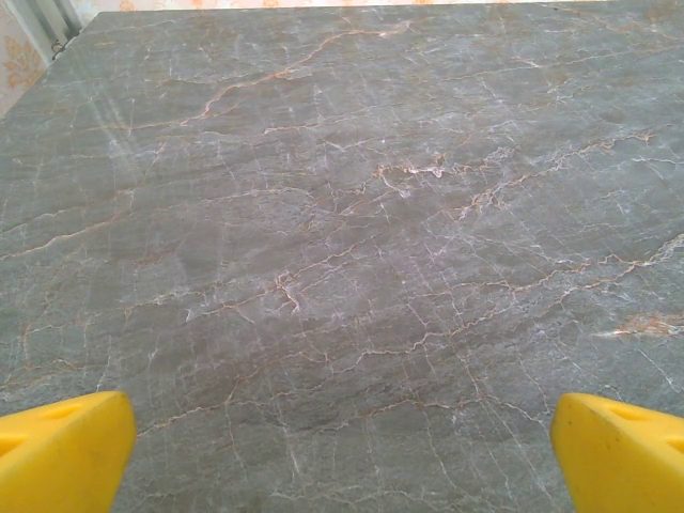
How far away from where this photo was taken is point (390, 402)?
16.0 centimetres

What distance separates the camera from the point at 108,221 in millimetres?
227

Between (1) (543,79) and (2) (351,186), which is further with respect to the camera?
(1) (543,79)

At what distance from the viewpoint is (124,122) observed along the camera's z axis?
28.3 cm

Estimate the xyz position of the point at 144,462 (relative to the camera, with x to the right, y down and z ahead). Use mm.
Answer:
(-70, 75, 152)

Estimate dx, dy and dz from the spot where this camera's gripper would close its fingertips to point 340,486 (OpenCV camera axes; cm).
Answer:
(0.0, 4.4, 5.1)

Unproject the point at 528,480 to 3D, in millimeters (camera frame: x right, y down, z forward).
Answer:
(65, 76, 142)

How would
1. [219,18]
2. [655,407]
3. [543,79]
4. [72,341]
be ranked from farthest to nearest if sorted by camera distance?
[219,18] → [543,79] → [72,341] → [655,407]

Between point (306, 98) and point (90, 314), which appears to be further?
point (306, 98)

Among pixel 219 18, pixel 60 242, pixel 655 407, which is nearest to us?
pixel 655 407

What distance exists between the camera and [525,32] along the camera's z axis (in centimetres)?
32.6

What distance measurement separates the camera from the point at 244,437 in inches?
6.13

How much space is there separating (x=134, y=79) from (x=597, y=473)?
1.178ft

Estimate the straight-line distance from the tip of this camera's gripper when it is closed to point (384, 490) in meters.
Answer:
0.07

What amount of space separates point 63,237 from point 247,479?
16.2cm

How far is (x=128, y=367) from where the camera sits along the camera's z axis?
17.5 cm

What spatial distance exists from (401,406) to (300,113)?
19.8 cm

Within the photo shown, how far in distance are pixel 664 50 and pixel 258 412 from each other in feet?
1.19

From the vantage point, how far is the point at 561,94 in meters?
0.27

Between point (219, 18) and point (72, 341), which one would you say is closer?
point (72, 341)

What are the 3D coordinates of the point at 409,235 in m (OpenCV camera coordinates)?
(0.036, -0.011, 0.209)

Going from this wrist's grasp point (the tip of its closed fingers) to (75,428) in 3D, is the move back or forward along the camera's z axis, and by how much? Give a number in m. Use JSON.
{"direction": "back", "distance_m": 0.018}

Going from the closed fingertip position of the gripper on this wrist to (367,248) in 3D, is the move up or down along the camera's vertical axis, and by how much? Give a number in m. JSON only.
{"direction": "up", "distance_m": 0.039}

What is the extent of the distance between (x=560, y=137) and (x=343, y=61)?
163 mm

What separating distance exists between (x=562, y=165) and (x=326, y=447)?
0.20m

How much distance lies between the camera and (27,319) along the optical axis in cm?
19.3

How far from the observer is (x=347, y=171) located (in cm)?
24.0
